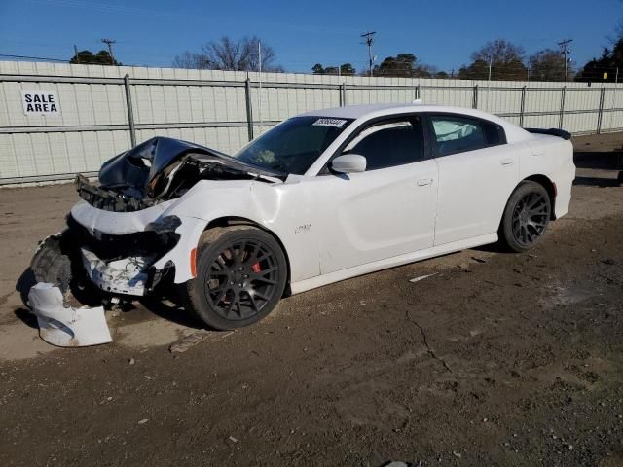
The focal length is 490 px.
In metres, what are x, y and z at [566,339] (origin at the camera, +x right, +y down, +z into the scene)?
(1.83, 0.76, 3.55)

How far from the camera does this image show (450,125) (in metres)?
4.93

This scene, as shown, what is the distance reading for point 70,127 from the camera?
38.8 ft

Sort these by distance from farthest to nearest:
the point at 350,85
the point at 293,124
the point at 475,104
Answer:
1. the point at 475,104
2. the point at 350,85
3. the point at 293,124

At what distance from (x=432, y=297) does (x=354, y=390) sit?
171 centimetres

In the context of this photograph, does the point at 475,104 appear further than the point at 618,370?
Yes

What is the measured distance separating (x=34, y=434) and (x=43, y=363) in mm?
862

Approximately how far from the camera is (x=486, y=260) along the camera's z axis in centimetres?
539

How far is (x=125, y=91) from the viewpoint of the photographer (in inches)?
484

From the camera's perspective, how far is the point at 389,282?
4.81m

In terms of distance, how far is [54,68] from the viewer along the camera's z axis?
11367 millimetres

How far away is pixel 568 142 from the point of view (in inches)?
226

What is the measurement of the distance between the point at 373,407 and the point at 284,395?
20.8 inches

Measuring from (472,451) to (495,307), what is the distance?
1.95 metres

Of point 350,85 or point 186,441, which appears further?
point 350,85

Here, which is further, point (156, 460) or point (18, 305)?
point (18, 305)

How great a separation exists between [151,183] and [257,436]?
6.94ft

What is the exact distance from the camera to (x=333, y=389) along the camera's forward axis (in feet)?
9.75

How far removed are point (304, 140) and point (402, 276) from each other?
1.67 metres

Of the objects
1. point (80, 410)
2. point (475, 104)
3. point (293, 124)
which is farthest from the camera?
point (475, 104)

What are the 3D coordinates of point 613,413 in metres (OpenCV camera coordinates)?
(1.62, 0.97, 2.65)

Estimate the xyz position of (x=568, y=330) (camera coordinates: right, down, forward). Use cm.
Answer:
(192, 72, 369)

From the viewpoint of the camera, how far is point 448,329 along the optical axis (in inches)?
148
